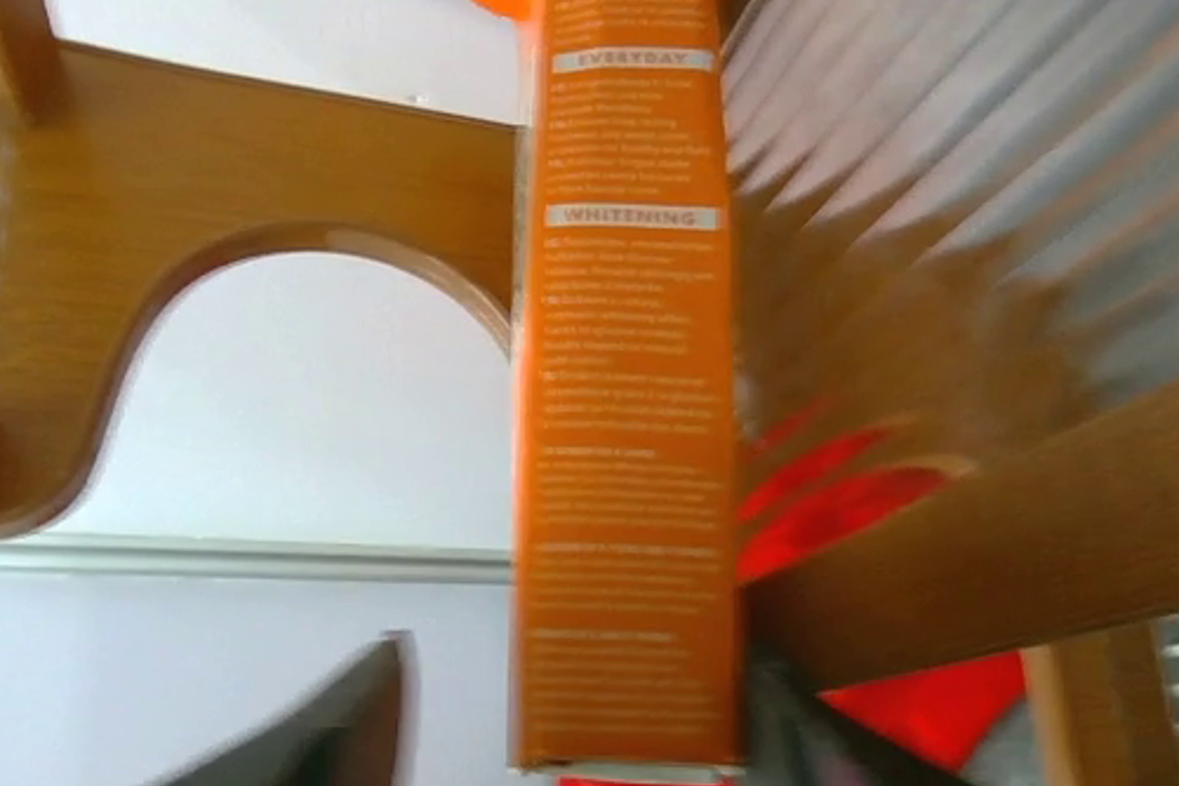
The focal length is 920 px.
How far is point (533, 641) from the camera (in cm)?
12.8
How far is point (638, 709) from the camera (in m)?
0.13
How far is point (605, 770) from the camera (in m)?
0.13
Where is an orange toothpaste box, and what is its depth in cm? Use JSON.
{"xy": [624, 622], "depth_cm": 12.9}
